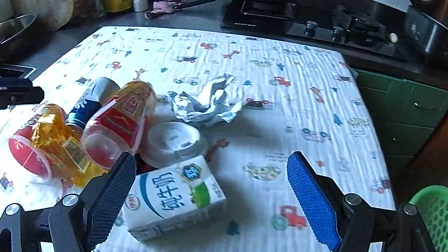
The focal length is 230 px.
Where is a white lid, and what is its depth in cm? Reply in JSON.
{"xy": [172, 142], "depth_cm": 28.8}
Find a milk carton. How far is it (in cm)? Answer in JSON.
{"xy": [180, 195], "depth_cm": 21.8}
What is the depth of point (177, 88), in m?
0.434
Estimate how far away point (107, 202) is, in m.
0.072
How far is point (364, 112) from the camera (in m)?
0.378
